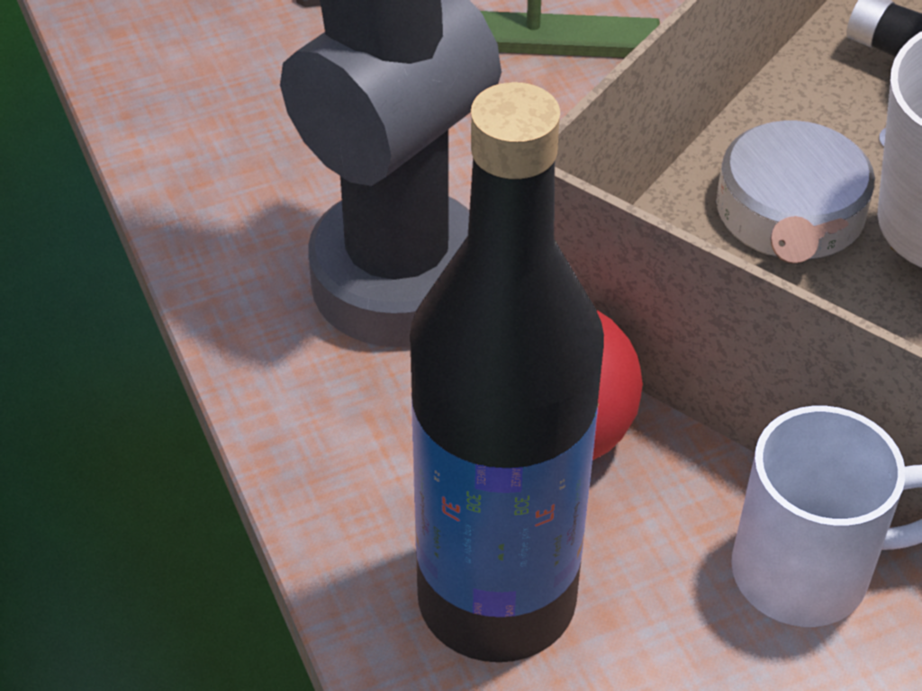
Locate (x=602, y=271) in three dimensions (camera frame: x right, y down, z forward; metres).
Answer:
(0.071, -0.037, 0.827)

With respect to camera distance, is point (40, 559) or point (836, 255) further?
point (40, 559)

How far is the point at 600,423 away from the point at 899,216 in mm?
204

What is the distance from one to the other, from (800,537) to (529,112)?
10.42 inches

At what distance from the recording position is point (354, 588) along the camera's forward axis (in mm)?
790

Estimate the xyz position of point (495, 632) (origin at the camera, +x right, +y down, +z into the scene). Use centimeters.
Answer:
(1.6, 12.8, 74.4)

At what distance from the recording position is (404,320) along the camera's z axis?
86.9 centimetres

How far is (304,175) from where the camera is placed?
975 millimetres

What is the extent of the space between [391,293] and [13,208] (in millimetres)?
1357

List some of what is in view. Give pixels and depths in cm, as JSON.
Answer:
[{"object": "can", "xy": [794, 183], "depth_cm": 91.8}]

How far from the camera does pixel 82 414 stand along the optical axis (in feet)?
6.201

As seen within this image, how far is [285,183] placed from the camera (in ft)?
3.185

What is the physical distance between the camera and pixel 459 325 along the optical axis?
61.6cm

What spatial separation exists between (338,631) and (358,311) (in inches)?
7.00

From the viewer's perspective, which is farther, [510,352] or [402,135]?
[402,135]

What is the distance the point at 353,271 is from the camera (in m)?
0.877

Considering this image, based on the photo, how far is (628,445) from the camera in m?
0.847

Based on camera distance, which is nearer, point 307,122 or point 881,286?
point 307,122
